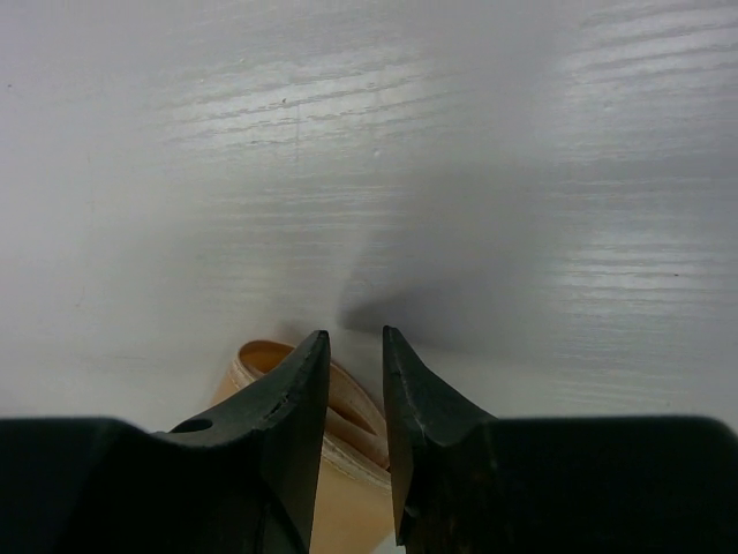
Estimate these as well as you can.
pixel [461, 55] depth from viewpoint: 0.117 m
depth to pixel [8, 342]: 0.204 m
closer: pixel [253, 156] or pixel [671, 536]: pixel [671, 536]
pixel [296, 266] z-depth: 0.154 m
camera range to pixel [258, 100]: 0.134 m
pixel [716, 390] z-depth: 0.138 m
distance from pixel [296, 266] to pixel [258, 100]: 0.053 m
